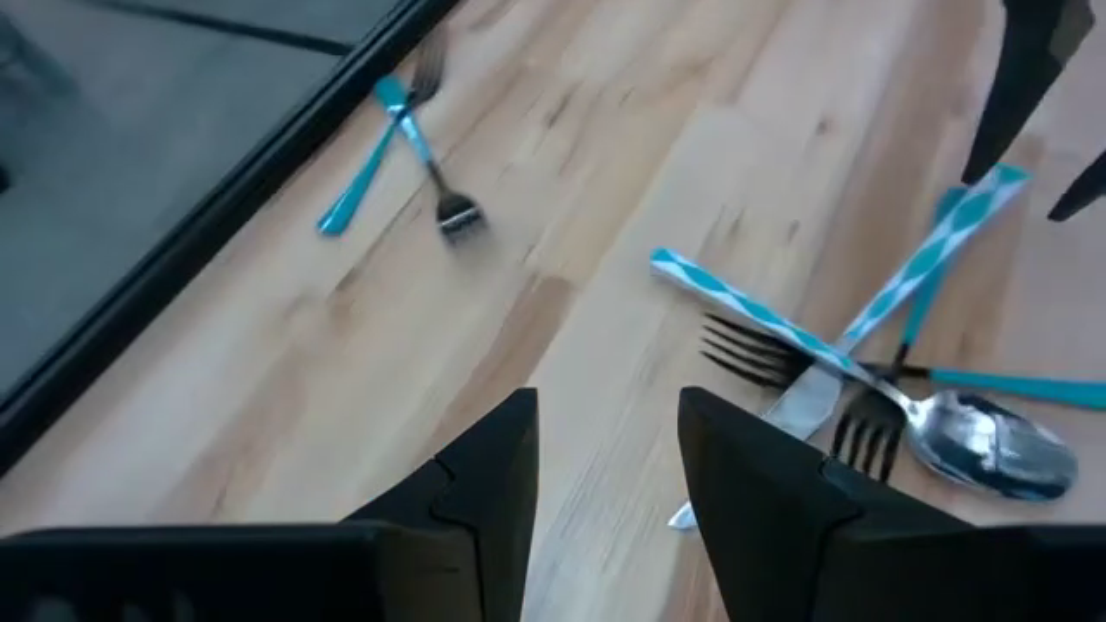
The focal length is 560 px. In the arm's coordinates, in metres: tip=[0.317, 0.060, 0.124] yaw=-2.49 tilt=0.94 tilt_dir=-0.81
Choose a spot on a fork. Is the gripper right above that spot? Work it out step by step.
Fork: pixel (336, 222)
Going straight down, the gripper lands at: (638, 549)
Offset right in the picture ≈ -0.169 m
Offset up in the picture ≈ 0.193 m
Picture right, in the arm's axes = (cos(yaw), sin(yaw)) = (cos(-2.49), sin(-2.49)) = (-0.795, -0.606)
Picture up, in the arm's axes = (-sin(yaw), cos(yaw)) = (0.606, -0.795)
Move = offset right · picture right + offset up · picture up = -0.169 · (-0.795, -0.606) + 0.193 · (0.606, -0.795) = (0.251, -0.051) m
Goal = tip + move = (0.317, 0.060) + (0.251, -0.051) = (0.568, 0.009) m
Distance to move = √(0.251² + (-0.051)²) = 0.256 m
Lined up (within 0.02 m)? 0.256 ≥ 0.02, so no
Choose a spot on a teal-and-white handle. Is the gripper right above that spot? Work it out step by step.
Teal-and-white handle: pixel (989, 196)
Going straight down, the gripper lands at: (638, 549)
Offset right in the picture ≈ 0.173 m
Offset up in the picture ≈ 0.143 m
Picture right, in the arm's axes = (cos(yaw), sin(yaw)) = (cos(-2.49), sin(-2.49)) = (-0.795, -0.606)
Picture up, in the arm's axes = (-sin(yaw), cos(yaw)) = (0.606, -0.795)
Move = offset right · picture right + offset up · picture up = 0.173 · (-0.795, -0.606) + 0.143 · (0.606, -0.795) = (-0.051, -0.219) m
Goal = tip + move = (0.317, 0.060) + (-0.051, -0.219) = (0.266, -0.159) m
Distance to move = √((-0.051)² + (-0.219)²) = 0.225 m
Lined up (within 0.02 m)? 0.225 ≥ 0.02, so no
